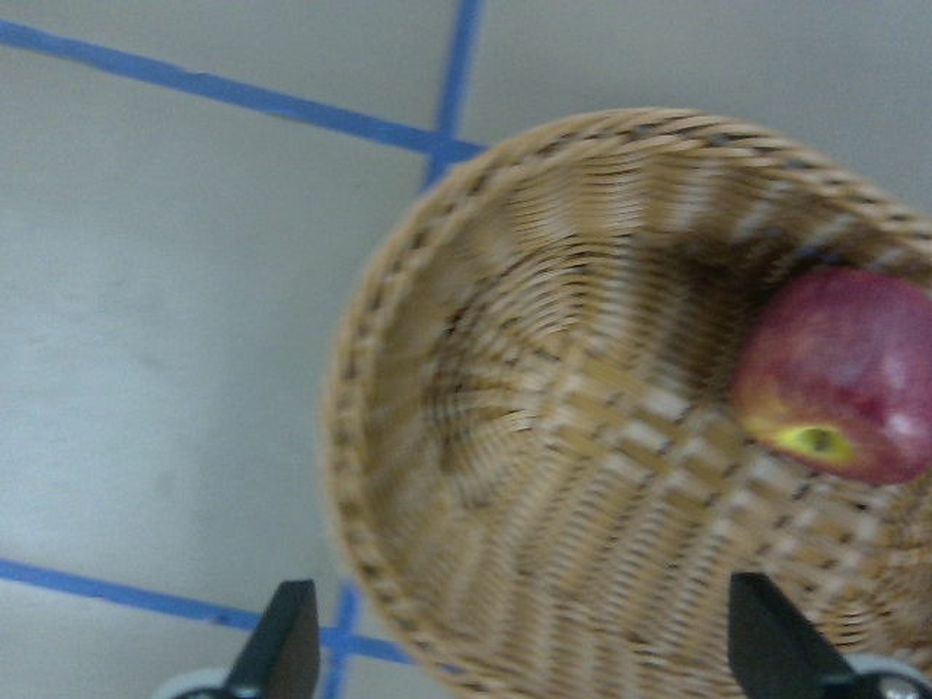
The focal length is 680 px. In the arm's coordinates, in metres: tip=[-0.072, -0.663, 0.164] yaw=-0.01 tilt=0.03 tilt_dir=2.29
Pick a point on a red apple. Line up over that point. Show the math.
Red apple: at (833, 374)
Spot straight below the gripper: (502, 449)
Gap right in the picture ≈ 0.120 m
Gap up in the picture ≈ 0.038 m
Picture right, in the arm's axes = (cos(yaw), sin(yaw)) = (cos(-0.01), sin(-0.01)) = (1.000, -0.010)
Picture up, in the arm's axes = (-sin(yaw), cos(yaw)) = (0.010, 1.000)
Move = gap right · picture right + gap up · picture up = 0.120 · (1.000, -0.010) + 0.038 · (0.010, 1.000) = (0.120, 0.037) m
Target = tip + move = (-0.072, -0.663) + (0.120, 0.037) = (0.048, -0.626) m
Distance to move = √(0.120² + 0.037²) = 0.126 m
Lined up before moving (within 0.02 m)? 0.126 ≥ 0.02, so no
